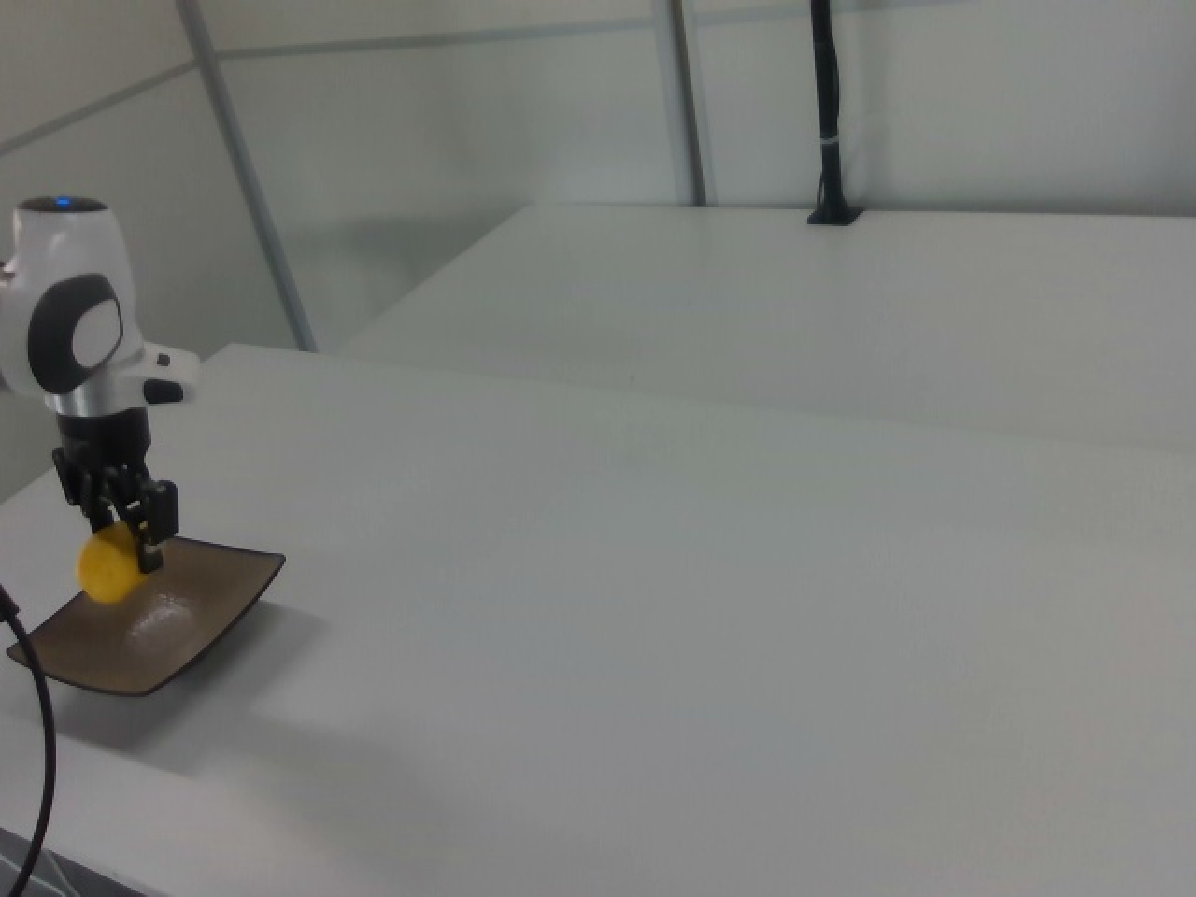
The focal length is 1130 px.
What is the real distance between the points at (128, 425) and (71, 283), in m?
0.167
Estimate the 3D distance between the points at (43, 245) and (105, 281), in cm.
5.4
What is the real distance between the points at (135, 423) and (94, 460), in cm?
4.8
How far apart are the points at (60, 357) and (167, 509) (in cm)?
21.8
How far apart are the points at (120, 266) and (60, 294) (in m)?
0.092
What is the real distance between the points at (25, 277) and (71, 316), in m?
0.046
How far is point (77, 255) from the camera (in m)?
0.902
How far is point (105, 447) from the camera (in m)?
1.006
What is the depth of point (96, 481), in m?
1.058
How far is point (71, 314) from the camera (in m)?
0.866
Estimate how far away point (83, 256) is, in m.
0.906
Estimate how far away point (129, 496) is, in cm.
104.4
